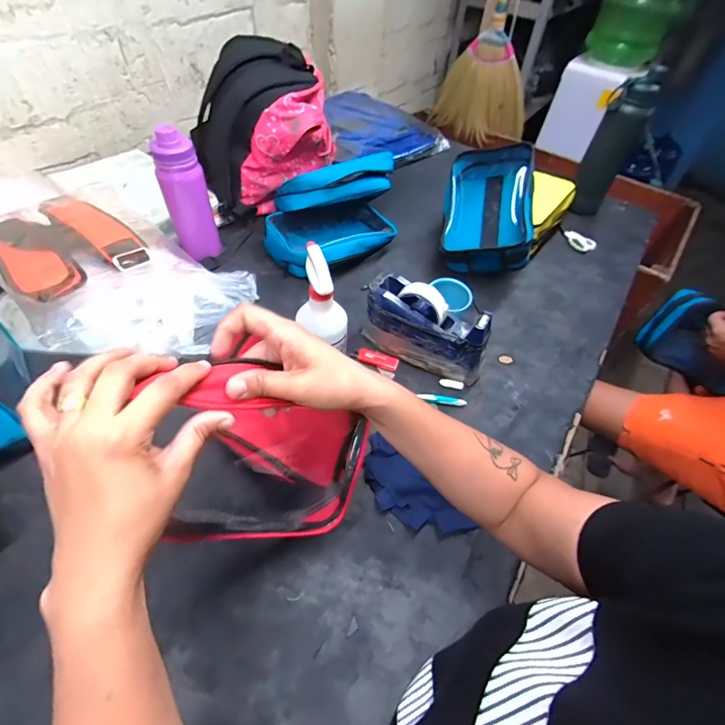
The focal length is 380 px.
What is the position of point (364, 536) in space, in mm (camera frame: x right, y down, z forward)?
(2, 216, 474)

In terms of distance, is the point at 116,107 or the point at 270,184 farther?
the point at 116,107

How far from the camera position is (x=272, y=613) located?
41.7 cm

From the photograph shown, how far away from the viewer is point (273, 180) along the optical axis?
2.710 ft

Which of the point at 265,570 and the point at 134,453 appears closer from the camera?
the point at 134,453

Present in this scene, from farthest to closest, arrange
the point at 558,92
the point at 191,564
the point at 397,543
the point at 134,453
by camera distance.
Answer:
1. the point at 558,92
2. the point at 397,543
3. the point at 191,564
4. the point at 134,453

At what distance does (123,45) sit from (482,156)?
2.907 ft

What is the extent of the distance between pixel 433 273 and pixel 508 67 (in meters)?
1.272

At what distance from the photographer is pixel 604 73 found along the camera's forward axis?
4.556 ft

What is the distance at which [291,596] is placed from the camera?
429mm

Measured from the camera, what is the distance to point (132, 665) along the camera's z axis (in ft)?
0.677

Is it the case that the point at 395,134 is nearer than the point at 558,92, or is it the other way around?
the point at 395,134

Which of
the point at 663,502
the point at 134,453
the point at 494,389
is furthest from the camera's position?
the point at 663,502

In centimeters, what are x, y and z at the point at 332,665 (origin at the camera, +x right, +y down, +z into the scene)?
(-3.1, 30.9, 39.1)

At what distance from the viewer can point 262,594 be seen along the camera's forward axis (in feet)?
1.398

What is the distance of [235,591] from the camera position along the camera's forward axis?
422mm

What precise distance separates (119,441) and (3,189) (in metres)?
0.927

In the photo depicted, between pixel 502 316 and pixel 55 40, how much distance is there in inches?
43.05

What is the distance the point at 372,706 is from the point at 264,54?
1046 millimetres

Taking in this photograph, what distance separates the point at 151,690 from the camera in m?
0.214

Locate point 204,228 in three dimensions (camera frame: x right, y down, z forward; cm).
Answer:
(-30.5, -25.9, 73.9)

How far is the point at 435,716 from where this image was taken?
0.258 meters

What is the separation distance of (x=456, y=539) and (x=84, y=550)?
1.313 feet
